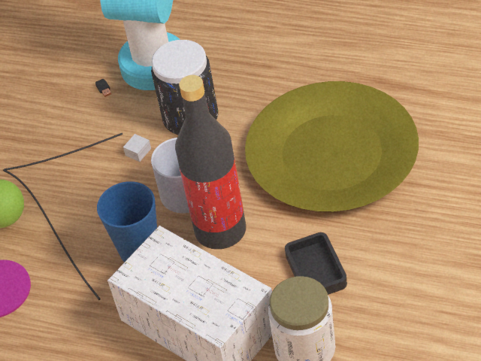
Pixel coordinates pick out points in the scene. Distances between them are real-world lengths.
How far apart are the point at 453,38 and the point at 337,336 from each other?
0.591 m

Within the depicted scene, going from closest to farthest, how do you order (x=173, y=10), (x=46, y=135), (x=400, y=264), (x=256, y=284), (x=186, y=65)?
1. (x=256, y=284)
2. (x=400, y=264)
3. (x=186, y=65)
4. (x=46, y=135)
5. (x=173, y=10)

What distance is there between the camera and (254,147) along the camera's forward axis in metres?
1.848

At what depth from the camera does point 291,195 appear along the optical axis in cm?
178.3

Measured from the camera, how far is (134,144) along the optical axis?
187.8 centimetres

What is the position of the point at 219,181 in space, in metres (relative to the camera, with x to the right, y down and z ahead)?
(-0.028, 0.002, 1.647)

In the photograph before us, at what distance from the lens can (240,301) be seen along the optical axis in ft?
5.172

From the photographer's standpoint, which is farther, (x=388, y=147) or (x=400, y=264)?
(x=388, y=147)

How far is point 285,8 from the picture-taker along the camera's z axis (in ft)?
6.778

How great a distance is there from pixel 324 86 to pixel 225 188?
12.99 inches

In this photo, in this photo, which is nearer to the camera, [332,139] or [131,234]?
[131,234]

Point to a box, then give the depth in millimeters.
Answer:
(192, 301), 1586 millimeters

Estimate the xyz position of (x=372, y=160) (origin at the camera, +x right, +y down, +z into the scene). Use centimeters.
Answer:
(19.6, -3.0, 182.5)

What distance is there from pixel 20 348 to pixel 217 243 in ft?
1.017

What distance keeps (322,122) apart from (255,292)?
39.6 centimetres

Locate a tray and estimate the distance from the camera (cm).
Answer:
[316, 261], 172.0 cm

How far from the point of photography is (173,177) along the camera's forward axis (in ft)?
5.725

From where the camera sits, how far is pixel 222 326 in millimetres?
1556

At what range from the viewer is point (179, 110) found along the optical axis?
72.90 inches
